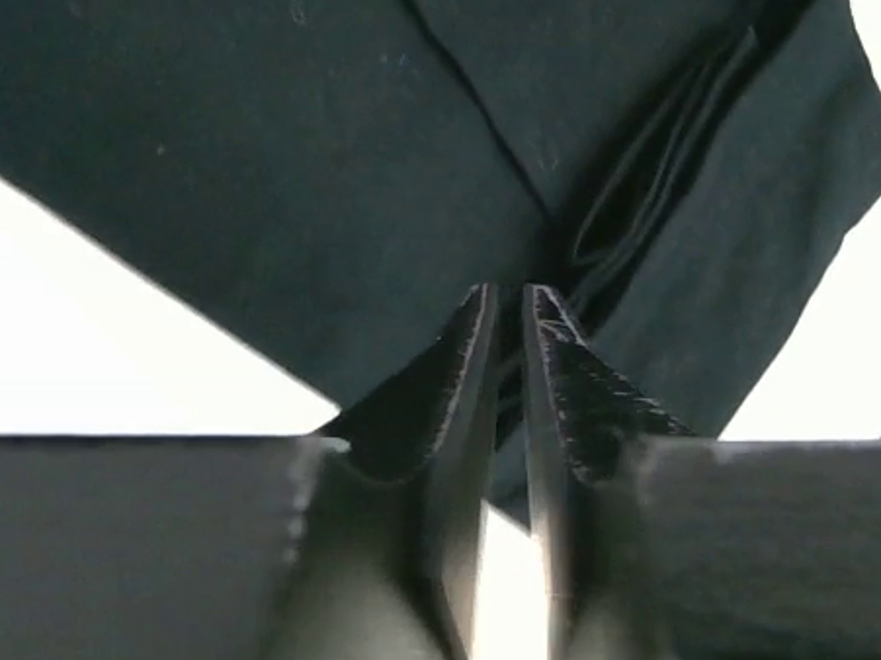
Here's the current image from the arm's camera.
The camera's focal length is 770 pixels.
Determine if the end effector, advanced 19 cm along its pointing direction, would still be short of the black cloth at (319, 16). Answer: No.
Figure out whether the black cloth at (319, 16) lies left or right of the hand. Answer: Left.
